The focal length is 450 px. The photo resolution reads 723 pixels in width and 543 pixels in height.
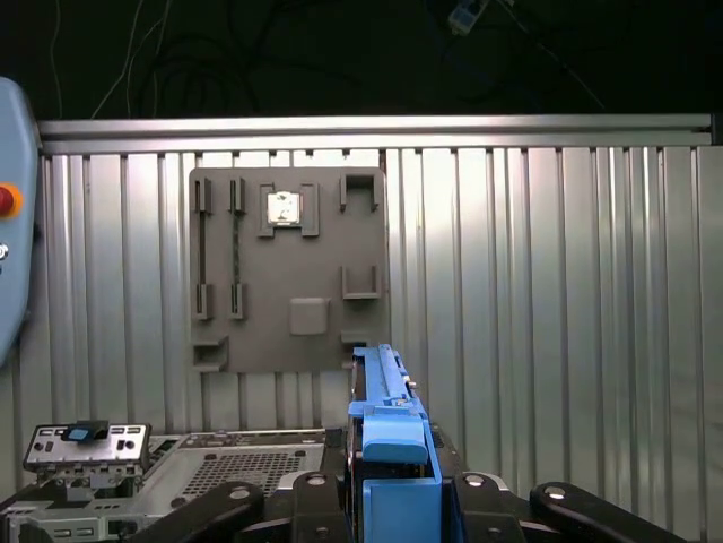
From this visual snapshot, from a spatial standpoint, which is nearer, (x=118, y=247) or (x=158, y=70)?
(x=118, y=247)

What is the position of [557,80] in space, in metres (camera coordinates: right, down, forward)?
(0.599, -0.601, 1.354)

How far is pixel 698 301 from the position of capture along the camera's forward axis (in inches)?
20.17

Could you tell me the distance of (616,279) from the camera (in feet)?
1.662

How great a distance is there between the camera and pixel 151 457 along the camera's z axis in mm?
410

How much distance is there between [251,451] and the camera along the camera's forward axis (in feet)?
1.374

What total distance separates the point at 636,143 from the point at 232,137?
0.456 metres

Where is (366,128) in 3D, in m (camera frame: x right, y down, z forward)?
(0.005, -0.163, 0.489)

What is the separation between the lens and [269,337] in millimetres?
476

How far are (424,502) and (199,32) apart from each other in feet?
4.944

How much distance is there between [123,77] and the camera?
4.270ft

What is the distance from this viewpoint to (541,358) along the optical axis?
0.501 m

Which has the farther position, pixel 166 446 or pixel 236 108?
pixel 236 108

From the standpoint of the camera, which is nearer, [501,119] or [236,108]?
[501,119]

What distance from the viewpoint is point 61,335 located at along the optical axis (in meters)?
0.475

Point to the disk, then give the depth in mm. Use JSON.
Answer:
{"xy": [390, 436], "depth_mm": 120}

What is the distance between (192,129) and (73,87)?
1.123 metres

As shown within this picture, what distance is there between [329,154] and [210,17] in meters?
1.110

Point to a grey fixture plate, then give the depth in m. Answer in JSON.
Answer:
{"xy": [288, 272], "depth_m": 0.476}
